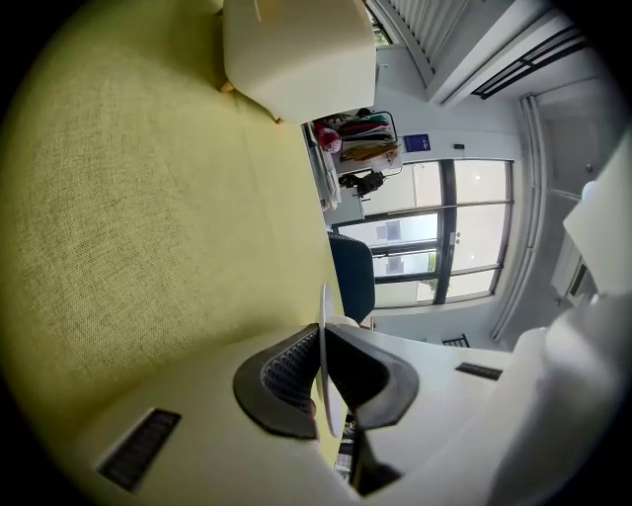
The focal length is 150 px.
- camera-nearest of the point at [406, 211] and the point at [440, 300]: point at [406, 211]
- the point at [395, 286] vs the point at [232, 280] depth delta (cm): 339
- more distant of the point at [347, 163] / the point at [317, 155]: point at [347, 163]
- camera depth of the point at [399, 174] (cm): 249
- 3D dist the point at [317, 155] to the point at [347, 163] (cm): 96
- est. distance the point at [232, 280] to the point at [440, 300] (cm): 482
